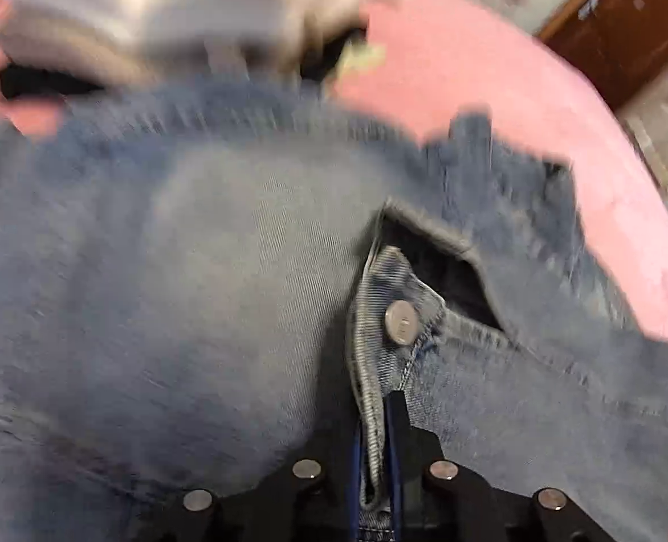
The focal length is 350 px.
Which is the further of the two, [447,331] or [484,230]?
[484,230]

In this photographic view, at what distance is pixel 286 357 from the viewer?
0.392 feet

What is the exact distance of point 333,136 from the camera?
172mm

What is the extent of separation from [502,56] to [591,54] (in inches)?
86.32

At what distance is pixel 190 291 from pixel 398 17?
0.437m

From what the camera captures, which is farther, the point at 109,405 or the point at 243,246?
the point at 243,246

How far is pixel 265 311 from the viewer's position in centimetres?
12.4

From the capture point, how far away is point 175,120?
5.36 inches

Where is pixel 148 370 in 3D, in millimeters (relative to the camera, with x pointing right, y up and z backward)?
(-62, -31, -101)

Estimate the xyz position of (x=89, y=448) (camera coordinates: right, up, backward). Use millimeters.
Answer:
(-81, -53, -82)

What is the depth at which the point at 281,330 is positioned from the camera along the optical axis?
12.3 cm

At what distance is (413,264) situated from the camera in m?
0.150

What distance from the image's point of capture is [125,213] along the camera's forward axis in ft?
0.398

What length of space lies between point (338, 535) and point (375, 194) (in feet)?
0.476

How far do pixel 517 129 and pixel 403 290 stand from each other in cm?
28.0

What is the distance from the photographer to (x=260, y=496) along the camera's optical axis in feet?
0.205

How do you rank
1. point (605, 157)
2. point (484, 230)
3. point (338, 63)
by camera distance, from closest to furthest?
point (484, 230) → point (338, 63) → point (605, 157)

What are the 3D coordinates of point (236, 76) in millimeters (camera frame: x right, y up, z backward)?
(-47, 93, -144)

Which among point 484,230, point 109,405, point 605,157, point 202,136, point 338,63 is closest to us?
point 109,405

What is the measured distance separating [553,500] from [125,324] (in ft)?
0.444

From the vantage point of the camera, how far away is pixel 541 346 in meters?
0.167

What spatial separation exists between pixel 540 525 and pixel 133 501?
114mm
